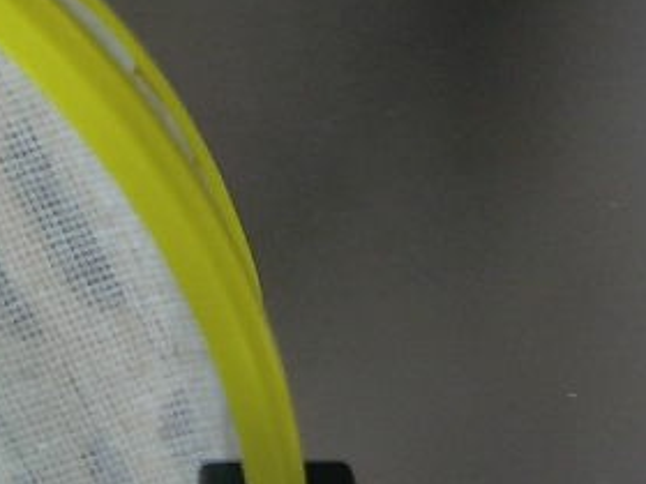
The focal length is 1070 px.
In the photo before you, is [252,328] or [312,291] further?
[312,291]

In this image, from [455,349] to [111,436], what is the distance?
181 millimetres

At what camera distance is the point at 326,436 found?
0.34 metres

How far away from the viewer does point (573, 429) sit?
35.6cm

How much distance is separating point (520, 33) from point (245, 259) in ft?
0.60

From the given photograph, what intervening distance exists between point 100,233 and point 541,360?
0.694ft

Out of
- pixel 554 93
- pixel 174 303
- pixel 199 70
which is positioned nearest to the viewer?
pixel 174 303

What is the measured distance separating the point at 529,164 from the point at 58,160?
0.624 feet

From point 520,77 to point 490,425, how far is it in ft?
0.37

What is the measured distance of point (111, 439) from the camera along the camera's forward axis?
0.17 meters

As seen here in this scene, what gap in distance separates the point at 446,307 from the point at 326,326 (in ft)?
0.12

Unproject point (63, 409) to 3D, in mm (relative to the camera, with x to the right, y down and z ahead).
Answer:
(-42, 27, 173)

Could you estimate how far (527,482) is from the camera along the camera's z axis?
14.17 inches

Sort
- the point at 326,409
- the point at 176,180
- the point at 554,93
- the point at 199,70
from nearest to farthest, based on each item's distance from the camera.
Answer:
the point at 176,180 < the point at 199,70 < the point at 554,93 < the point at 326,409

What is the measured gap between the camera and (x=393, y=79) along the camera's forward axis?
30.3 centimetres

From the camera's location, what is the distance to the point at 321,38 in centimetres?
29.5

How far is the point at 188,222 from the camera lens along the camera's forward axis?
0.407ft

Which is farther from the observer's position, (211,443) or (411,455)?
(411,455)

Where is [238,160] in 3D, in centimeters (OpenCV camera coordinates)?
(-2.4, -2.3, 30.2)

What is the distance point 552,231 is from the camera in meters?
0.33

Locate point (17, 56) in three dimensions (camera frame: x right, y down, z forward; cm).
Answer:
(-3.5, -2.1, 11.7)

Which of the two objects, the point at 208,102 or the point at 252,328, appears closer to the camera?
the point at 252,328

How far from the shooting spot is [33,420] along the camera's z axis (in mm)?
174
